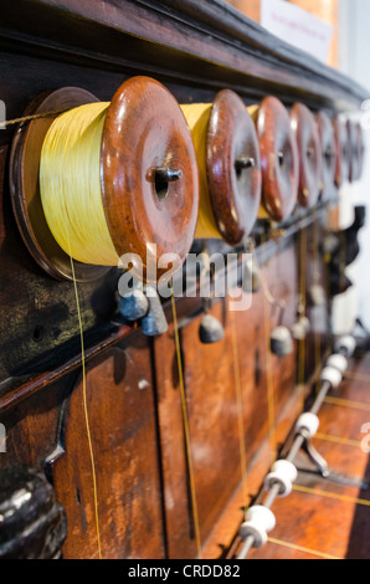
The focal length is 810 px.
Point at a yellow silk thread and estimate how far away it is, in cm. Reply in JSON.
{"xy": [186, 428], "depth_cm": 53.1}
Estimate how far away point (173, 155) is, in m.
0.375
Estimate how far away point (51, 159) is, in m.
0.370
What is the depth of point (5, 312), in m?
0.370
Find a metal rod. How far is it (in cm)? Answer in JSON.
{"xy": [288, 459], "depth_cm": 56.5}
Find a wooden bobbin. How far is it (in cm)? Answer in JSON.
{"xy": [124, 177], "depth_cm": 34.0}
